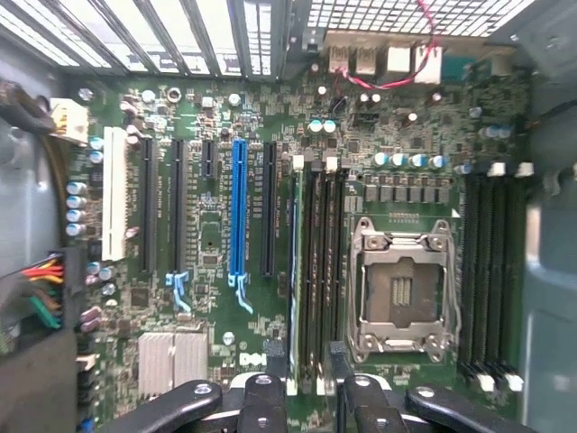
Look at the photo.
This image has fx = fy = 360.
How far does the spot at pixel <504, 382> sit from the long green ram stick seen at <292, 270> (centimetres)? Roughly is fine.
About 17 cm.

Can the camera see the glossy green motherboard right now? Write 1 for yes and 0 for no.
1

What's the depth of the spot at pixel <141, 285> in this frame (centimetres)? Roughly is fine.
About 25 cm.

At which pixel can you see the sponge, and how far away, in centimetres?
Not found.

